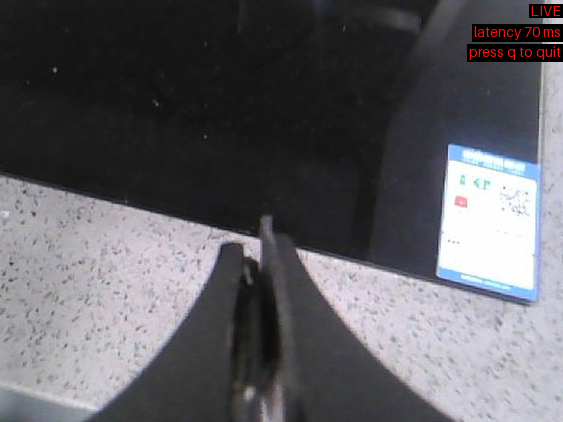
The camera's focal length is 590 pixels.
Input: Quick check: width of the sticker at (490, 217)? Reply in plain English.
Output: Just about 46 mm.
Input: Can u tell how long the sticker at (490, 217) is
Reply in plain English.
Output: Approximately 67 mm.
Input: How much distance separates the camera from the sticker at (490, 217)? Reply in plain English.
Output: Looks like 283 mm.
